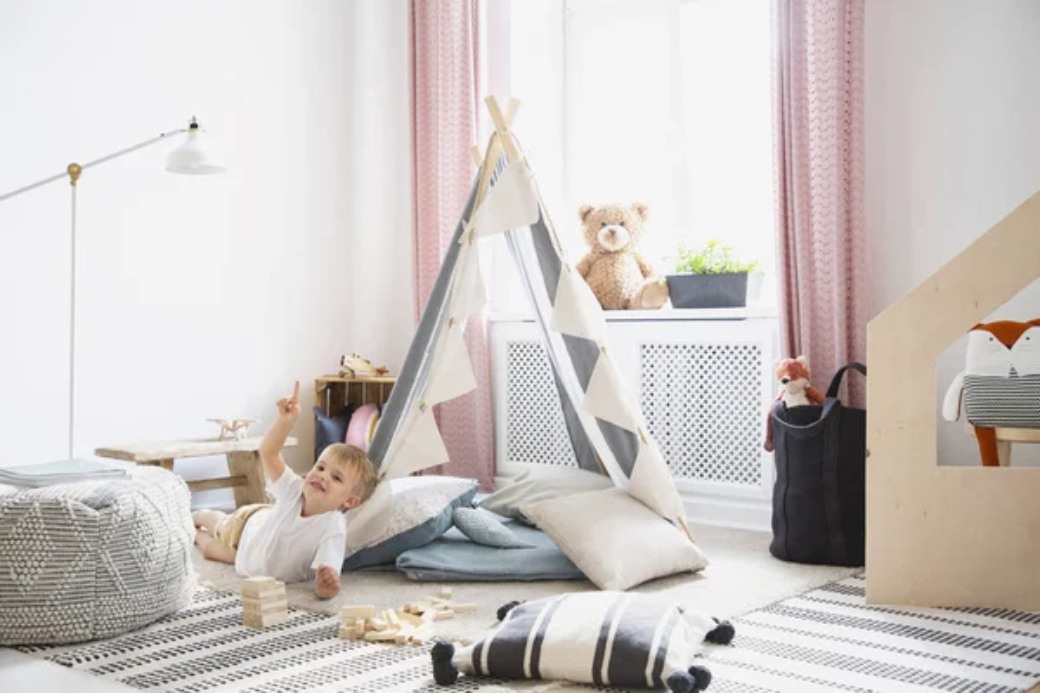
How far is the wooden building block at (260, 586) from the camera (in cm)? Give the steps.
Edges: (241, 588), (285, 585)
Actual size ~ 10.1 cm
Size in pixels = sqrt((285 - 241)**2 + (588 - 585)**2) = 44 px
Focal length ~ 1070 px
Distance = focal length * actual size / size in pixels = 1070 * 10.1 / 44 = 245.6 cm
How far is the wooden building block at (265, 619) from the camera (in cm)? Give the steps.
Edges: (243, 621), (287, 618)
Actual size ~ 10.1 cm
Size in pixels = sqrt((287 - 243)**2 + (621 - 618)**2) = 44 px
Distance = focal length * actual size / size in pixels = 1070 * 10.1 / 44 = 245.6 cm
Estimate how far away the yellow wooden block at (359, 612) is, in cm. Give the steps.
Edges: (339, 612), (375, 612)
Actual size ~ 8.0 cm
Size in pixels = 375 - 339 = 36 px
Distance = focal length * actual size / size in pixels = 1070 * 8.0 / 36 = 237.8 cm
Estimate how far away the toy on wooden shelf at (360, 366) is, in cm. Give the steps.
Edges: (339, 365), (387, 367)
Actual size ~ 19.8 cm
Size in pixels = sqrt((387 - 339)**2 + (367 - 365)**2) = 48 px
Distance = focal length * actual size / size in pixels = 1070 * 19.8 / 48 = 441.4 cm
